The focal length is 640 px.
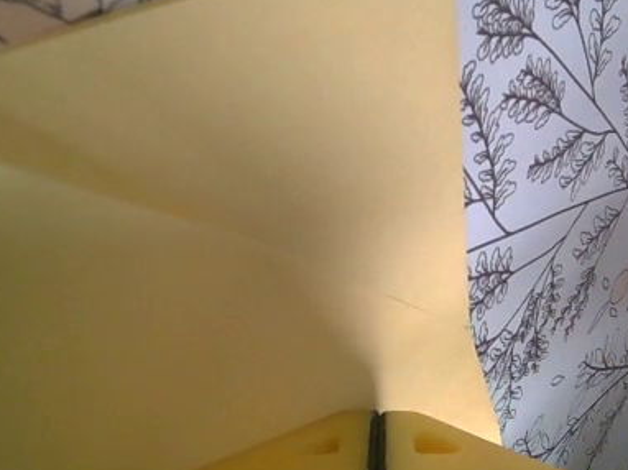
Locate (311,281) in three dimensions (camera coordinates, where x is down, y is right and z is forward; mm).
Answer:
(5, 0, 76)

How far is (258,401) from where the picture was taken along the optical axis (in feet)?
0.25

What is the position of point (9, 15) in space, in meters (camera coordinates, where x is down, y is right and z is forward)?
(-0.016, -0.022, 0.048)

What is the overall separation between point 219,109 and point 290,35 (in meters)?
0.01

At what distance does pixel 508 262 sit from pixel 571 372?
0.05 m

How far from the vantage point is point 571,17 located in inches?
3.76

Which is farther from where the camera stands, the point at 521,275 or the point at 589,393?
the point at 589,393

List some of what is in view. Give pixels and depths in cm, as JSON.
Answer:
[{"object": "paper", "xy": [161, 239], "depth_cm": 6.1}]

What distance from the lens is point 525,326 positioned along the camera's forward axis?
0.390 feet

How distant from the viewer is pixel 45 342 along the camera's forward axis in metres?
0.06

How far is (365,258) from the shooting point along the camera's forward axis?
8.1cm

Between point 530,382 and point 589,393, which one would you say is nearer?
point 530,382

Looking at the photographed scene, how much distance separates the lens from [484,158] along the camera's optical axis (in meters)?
0.09

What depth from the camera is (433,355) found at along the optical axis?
0.10m

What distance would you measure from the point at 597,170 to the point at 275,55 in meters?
0.08

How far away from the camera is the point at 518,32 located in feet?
0.29

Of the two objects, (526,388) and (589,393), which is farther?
(589,393)

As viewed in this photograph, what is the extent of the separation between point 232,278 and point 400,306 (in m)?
0.03
